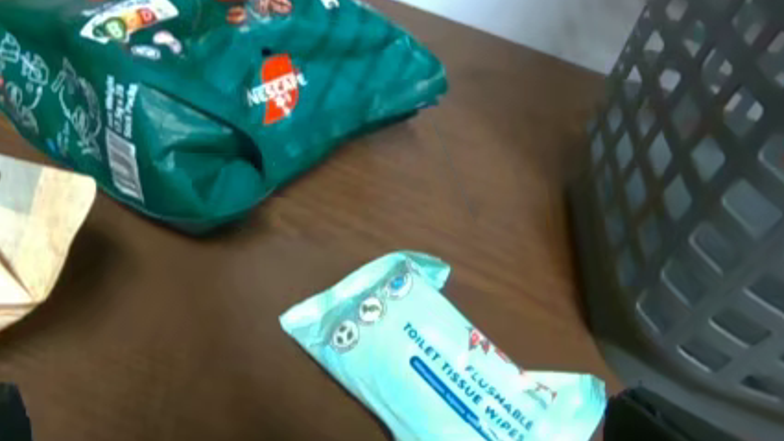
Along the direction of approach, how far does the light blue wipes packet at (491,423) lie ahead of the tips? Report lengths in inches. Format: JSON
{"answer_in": 3.6}
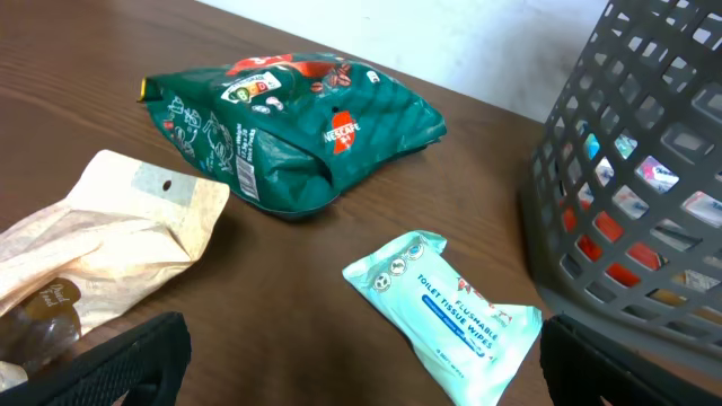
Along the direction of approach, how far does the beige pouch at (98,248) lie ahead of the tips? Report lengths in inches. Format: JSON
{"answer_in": 3.6}
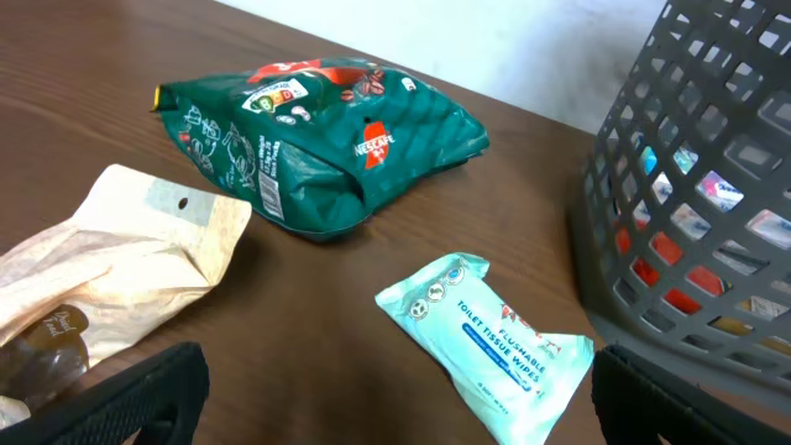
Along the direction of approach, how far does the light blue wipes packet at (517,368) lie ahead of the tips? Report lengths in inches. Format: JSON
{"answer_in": 3.6}
